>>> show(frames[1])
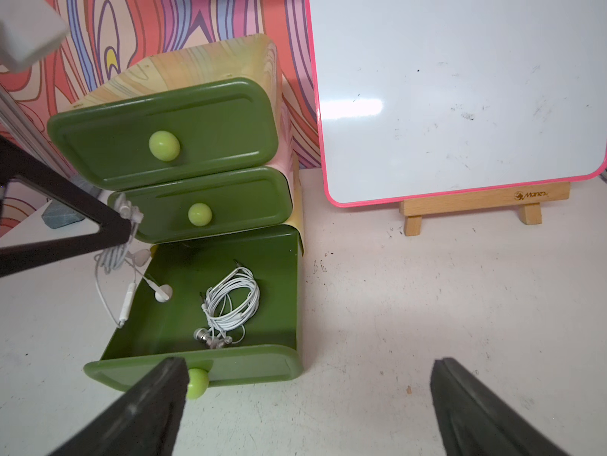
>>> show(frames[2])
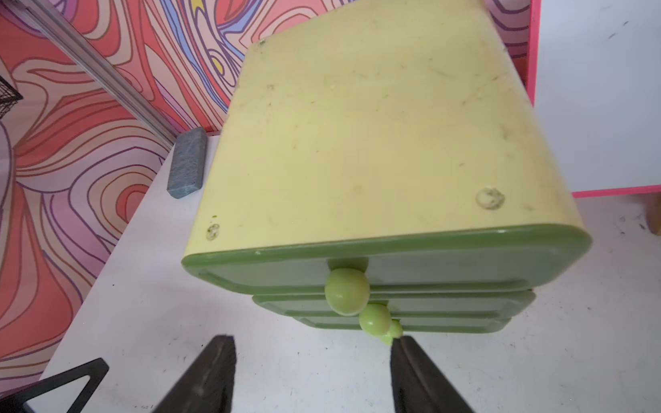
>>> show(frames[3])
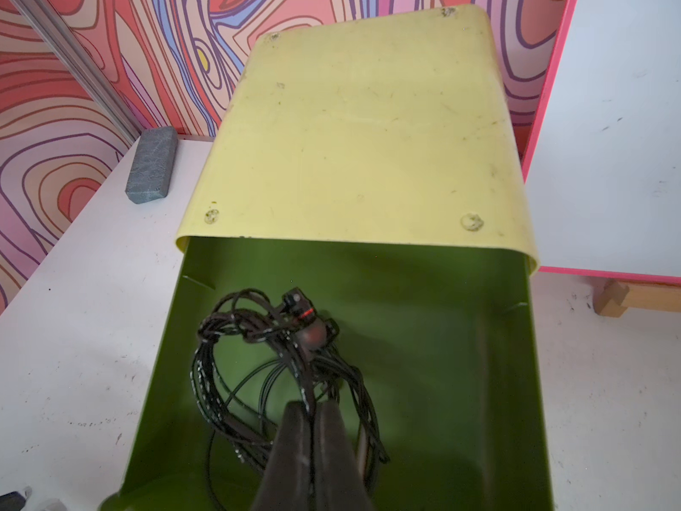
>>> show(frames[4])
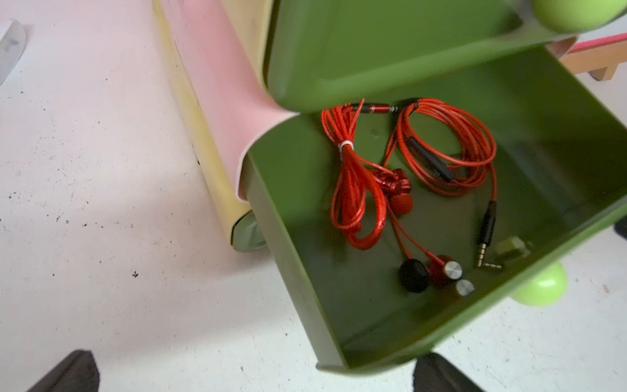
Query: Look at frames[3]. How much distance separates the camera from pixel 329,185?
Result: about 0.162 metres
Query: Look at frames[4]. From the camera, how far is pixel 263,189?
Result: about 0.120 metres
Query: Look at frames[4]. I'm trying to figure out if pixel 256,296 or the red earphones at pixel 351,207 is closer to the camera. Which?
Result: the red earphones at pixel 351,207
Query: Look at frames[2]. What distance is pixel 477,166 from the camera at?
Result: about 0.117 metres
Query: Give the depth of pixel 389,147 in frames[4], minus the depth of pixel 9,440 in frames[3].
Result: -0.129 metres
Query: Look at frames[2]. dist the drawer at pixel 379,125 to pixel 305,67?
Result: about 0.091 metres
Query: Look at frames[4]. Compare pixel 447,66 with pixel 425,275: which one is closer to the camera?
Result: pixel 447,66
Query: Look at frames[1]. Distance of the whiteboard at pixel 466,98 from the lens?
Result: about 0.305 metres
